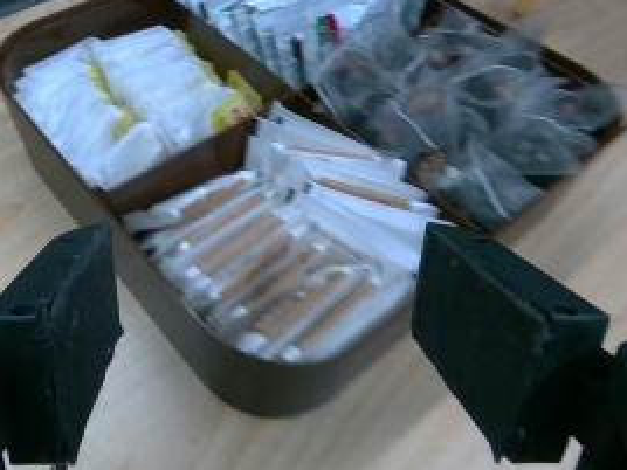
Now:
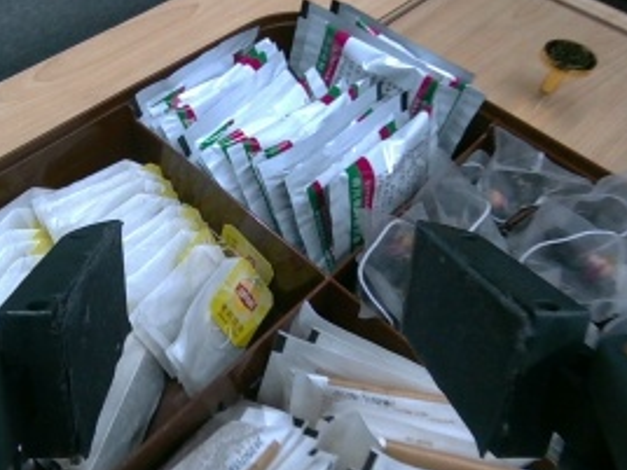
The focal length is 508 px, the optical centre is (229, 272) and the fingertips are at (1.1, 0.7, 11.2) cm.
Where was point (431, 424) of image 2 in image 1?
[357, 173]
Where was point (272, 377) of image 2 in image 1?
[249, 156]
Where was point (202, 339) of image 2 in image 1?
[203, 132]
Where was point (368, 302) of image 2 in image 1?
[321, 103]
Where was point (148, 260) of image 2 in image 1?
[171, 84]
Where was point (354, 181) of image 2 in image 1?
[322, 28]
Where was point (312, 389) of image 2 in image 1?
[274, 153]
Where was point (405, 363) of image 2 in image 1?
[343, 137]
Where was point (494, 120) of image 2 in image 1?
[444, 3]
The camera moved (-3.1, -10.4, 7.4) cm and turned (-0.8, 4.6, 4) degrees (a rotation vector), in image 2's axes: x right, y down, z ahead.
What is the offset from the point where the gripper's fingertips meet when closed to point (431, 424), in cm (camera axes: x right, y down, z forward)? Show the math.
Same point in image 1: (357, 173)
Lens distortion: small
With the camera's turn undone = (357, 173) rotated by (0.8, -4.6, -4) degrees = (307, 160)
Parallax in y = 160 − 424 = -264 px
Pixels from centre = 160 − 272 = -112 px
Depth = (focal length × move down − pixels from centre × move ahead) / parallax = (508 × (-10.4) − (-112) × 7.4) / (-264) = (-5283.2 − (-828.8)) / (-264) = -4454.4 / (-264) = 16.9 cm
Right of the camera = (x − centre x) × depth / focal length = (431 − 229) × 16.9 / 508 = 6.7 cm
Down from the camera = (y − centre y) × depth / focal length = (424 − 272) × 16.9 / 508 = 5.1 cm
From the fingertips = (right, down, depth) − fingertips = (6.7, 5.1, 16.9) − (1.1, 0.7, 11.2) = (5.6, 4.4, 5.7) cm
Between the fingers? no
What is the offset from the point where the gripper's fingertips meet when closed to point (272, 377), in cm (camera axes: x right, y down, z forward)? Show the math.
Same point in image 1: (249, 156)
Lens distortion: small
With the camera's turn undone = (249, 156) rotated by (0.8, -4.6, -4) degrees = (200, 149)
Parallax in y = 149 − 377 = -228 px
Pixels from centre = 149 − 272 = -123 px
Depth = (focal length × move down − pixels from centre × move ahead) / parallax = (508 × (-10.4) − (-123) × 7.4) / (-228) = (-5283.2 − (-910.2)) / (-228) = -4373 / (-228) = 19.2 cm
Right of the camera = (x − centre x) × depth / focal length = (272 − 229) × 19.2 / 508 = 1.6 cm
Down from the camera = (y − centre y) × depth / focal length = (377 − 272) × 19.2 / 508 = 4.0 cm
From the fingertips = (right, down, depth) − fingertips = (1.6, 4.0, 19.2) − (1.1, 0.7, 11.2) = (0.5, 3.3, 8.0) cm
Between the fingers? no
